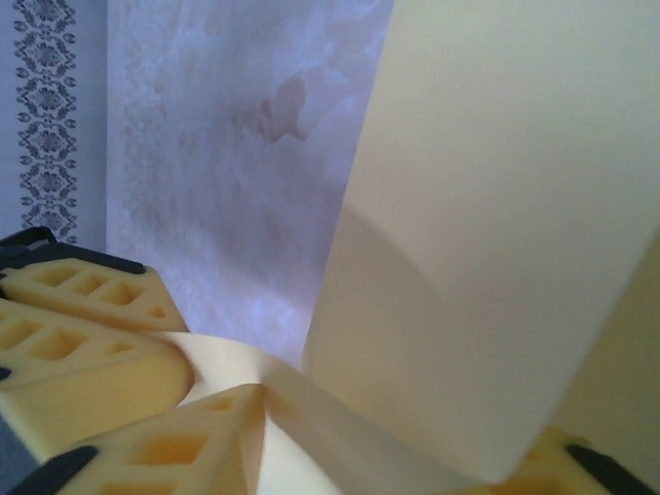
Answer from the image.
Out of the surface at (284, 176) and the surface at (465, 110), which one is the farther away?
The surface at (284, 176) is the more distant one.
Next, the distance between the surface at (294, 404) and the surface at (100, 226).
Around 67.2 centimeters, point to point.
what is the distance from camera to the surface at (75, 174) minus the distance to the surface at (401, 477)
The surface at (75, 174) is farther by 54.0 centimeters.
Judging from the image, how far is the surface at (75, 174) from the surface at (465, 110)?
Approximately 66.9 centimeters.
How far does the camera sit from the surface at (100, 226)?
Maybe 64.9 centimeters.
distance camera the surface at (294, 404)
Approximately 8.9 centimeters.
